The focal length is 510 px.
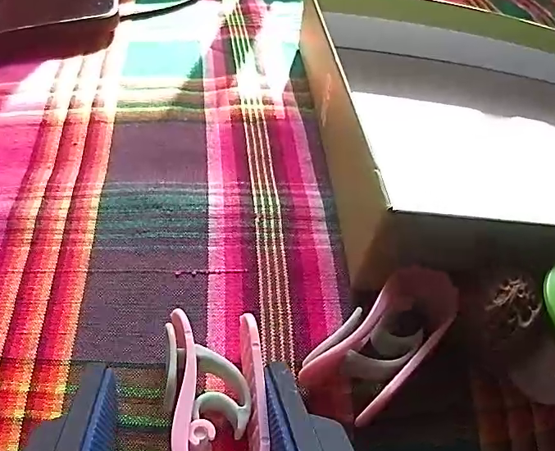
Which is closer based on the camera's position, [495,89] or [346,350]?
[346,350]

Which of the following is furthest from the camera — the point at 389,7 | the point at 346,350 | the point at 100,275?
the point at 389,7

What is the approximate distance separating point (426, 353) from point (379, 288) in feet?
0.098

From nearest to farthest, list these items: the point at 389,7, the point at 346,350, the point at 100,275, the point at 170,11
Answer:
the point at 346,350
the point at 100,275
the point at 389,7
the point at 170,11

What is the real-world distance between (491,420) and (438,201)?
0.083 meters

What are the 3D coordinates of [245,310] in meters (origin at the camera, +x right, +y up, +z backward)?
(-0.009, -0.024, -0.144)

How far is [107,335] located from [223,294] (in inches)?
1.40

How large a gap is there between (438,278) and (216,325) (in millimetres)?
64

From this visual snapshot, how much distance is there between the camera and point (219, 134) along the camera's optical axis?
194 mm

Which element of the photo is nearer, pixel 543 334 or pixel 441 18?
pixel 543 334

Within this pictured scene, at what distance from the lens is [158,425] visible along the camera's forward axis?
118 millimetres

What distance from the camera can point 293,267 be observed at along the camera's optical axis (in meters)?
0.156

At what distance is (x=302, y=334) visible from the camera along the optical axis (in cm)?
14.1

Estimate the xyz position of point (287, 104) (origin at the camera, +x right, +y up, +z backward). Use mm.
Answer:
(5, 51, -210)

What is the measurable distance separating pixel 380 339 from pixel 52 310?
0.303 feet

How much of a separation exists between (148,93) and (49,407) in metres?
0.139

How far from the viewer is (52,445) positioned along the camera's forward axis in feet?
0.262

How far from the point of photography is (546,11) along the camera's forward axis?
14.86 inches

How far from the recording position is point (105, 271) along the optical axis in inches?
5.73

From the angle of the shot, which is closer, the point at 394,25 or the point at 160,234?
the point at 160,234

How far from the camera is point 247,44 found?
24.0 centimetres

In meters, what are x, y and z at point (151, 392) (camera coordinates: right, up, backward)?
(-0.032, -0.043, -0.123)

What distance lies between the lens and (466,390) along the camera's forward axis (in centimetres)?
13.5
